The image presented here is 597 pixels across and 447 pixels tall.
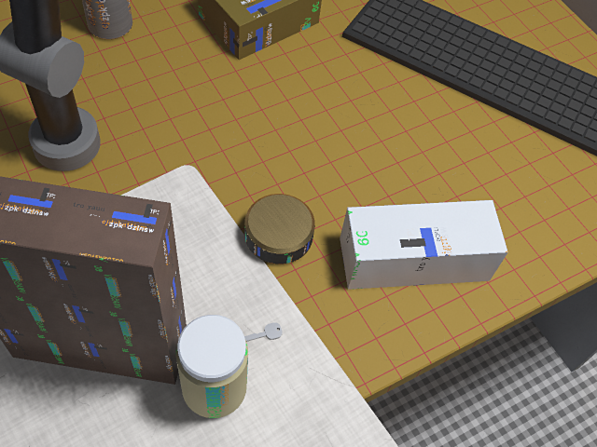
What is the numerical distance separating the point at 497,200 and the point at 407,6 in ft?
1.151

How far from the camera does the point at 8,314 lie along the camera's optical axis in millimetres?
702

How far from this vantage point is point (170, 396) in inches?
31.50

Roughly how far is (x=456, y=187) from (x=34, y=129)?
0.551 m

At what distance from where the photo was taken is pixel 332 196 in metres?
0.955

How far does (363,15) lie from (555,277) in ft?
1.567

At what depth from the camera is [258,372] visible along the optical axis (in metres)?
0.822

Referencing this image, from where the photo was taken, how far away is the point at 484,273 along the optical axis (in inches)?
34.92

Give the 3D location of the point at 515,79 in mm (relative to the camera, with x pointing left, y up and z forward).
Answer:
(-308, 205, 1064)

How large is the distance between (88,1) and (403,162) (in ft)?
1.602

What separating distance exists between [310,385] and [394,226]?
0.203m

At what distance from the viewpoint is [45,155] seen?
3.010 ft

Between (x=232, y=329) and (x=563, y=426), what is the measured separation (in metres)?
1.031

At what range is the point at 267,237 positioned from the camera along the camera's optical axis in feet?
2.870

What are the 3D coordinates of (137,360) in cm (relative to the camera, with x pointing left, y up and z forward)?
(16.7, -14.3, 76.0)

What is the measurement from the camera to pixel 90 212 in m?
0.597

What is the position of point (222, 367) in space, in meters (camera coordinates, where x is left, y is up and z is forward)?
(0.072, -0.136, 0.693)

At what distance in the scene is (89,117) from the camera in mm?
950
